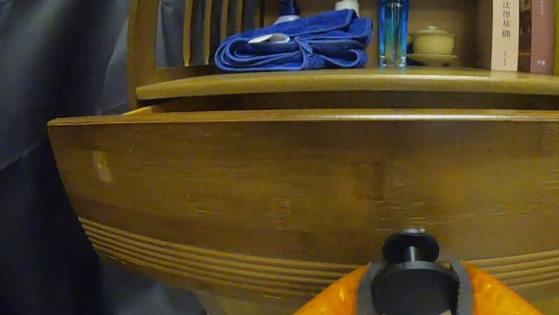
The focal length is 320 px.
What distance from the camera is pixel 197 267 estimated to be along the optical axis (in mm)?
212

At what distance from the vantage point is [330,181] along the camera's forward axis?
0.517 feet

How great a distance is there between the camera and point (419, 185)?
144 mm

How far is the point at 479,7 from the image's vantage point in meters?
0.448

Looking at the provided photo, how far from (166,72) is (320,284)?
34.4cm

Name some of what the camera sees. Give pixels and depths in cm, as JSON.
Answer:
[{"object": "towel", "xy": [294, 46], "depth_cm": 37.9}, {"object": "round dark drawer knob", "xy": [412, 285], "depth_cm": 11.0}, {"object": "countertop", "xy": [402, 86], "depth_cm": 24.5}]

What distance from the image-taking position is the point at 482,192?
0.442 ft

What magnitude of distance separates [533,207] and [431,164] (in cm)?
6.6

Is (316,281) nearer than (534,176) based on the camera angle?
No

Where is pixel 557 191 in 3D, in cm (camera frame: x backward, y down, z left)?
(-12.1, 2.4, -14.2)

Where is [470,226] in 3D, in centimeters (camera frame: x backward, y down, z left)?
(-14.3, 4.4, -9.6)

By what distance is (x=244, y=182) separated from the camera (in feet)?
0.571

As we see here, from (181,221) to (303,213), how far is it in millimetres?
87

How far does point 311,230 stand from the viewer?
171mm

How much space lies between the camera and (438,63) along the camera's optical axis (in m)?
0.496

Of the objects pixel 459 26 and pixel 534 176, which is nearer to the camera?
pixel 534 176

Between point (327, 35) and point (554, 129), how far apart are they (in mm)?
325

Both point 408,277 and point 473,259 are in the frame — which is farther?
point 473,259
